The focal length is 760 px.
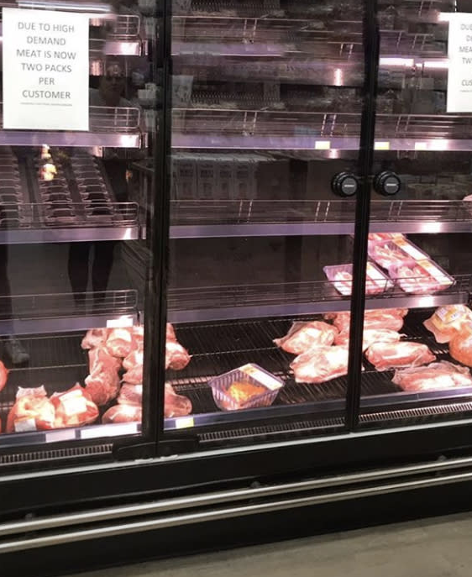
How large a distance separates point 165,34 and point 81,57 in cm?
26

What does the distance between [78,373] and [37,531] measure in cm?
59

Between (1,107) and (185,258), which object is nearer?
(1,107)

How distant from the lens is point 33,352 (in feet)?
9.12

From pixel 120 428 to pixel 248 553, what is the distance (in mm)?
648

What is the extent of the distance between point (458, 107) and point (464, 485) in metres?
1.45

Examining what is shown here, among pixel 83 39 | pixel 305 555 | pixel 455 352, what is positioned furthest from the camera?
pixel 455 352

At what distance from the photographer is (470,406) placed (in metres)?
2.95

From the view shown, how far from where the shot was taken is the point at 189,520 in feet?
8.24

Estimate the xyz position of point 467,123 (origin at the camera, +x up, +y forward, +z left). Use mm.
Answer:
(636, 2935, -894)

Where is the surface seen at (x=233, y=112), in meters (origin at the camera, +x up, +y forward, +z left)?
(0.60, 2.59, 0.01)

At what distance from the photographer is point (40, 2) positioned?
222 cm

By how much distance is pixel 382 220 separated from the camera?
9.39 ft

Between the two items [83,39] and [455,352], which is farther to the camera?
[455,352]

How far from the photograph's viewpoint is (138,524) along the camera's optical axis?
245 cm

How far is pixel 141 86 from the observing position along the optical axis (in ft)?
7.82

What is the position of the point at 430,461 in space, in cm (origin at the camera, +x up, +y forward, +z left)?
(-65, 284, -73)

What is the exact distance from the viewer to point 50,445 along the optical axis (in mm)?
2420

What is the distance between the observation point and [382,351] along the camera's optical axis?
3096 millimetres

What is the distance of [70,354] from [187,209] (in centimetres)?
72

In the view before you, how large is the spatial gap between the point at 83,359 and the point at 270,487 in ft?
2.75

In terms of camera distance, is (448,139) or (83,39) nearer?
(83,39)

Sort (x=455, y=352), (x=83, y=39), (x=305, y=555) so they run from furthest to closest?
(x=455, y=352) > (x=305, y=555) > (x=83, y=39)
